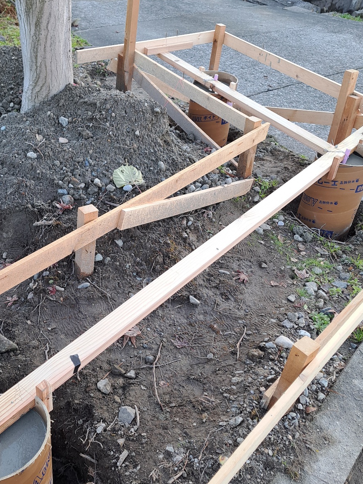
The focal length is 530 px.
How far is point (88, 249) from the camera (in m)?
2.211
